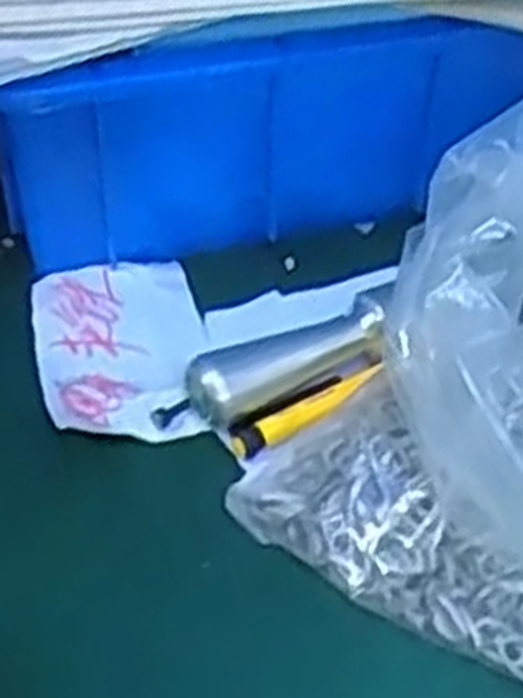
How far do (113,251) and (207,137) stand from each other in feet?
0.17

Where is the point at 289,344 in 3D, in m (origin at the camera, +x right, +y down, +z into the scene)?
(0.009, -0.002, 0.380)

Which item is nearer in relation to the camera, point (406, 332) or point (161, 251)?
point (406, 332)

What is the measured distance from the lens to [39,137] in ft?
1.22

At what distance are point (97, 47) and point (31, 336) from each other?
0.301ft

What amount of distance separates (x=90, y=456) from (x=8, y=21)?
0.13m

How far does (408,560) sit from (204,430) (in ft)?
0.26

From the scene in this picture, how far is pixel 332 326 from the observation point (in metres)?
0.38

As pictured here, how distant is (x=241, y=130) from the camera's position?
39.1 cm

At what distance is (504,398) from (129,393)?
0.445 ft

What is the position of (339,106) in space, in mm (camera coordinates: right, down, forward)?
(25, -78, 393)

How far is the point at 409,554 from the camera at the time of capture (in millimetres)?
329

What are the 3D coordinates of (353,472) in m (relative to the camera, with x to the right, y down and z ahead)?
(0.026, 0.034, 0.344)

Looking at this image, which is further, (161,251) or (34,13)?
(161,251)

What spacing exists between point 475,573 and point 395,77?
0.16 m

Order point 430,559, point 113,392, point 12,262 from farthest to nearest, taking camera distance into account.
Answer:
point 12,262, point 113,392, point 430,559

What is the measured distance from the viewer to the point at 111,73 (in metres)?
0.36

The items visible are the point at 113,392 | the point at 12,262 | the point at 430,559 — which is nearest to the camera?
the point at 430,559

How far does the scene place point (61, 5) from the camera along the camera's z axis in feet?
1.16

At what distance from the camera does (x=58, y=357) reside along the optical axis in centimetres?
38.7

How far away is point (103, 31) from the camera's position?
355 millimetres

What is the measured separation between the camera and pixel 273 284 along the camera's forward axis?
42.0 cm
